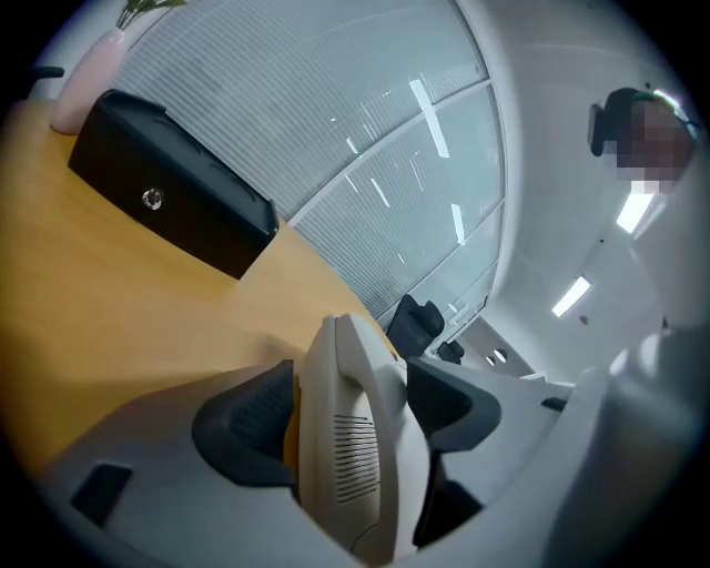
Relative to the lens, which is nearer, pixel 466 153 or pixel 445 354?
pixel 466 153

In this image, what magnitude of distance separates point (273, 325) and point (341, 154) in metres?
0.74

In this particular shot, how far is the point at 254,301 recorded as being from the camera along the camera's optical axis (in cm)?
18.0

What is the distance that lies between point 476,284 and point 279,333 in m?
2.77

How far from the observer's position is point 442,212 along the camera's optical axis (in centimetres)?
104.7

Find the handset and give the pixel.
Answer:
(350, 443)

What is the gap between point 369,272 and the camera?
1.11 meters

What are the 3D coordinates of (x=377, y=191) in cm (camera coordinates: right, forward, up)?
(11.9, 78.4, 46.1)

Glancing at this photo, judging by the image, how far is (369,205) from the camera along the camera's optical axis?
82.0 centimetres

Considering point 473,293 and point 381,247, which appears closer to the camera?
point 381,247

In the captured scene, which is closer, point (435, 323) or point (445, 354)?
point (435, 323)

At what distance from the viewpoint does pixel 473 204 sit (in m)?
1.13

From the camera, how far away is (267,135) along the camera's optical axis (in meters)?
0.46

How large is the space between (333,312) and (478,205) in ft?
5.09

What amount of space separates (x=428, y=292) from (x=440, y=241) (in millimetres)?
587

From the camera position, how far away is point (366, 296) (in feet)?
4.09

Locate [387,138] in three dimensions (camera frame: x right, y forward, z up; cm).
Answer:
(15.3, 62.0, 66.1)

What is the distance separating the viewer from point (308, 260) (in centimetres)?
49.9
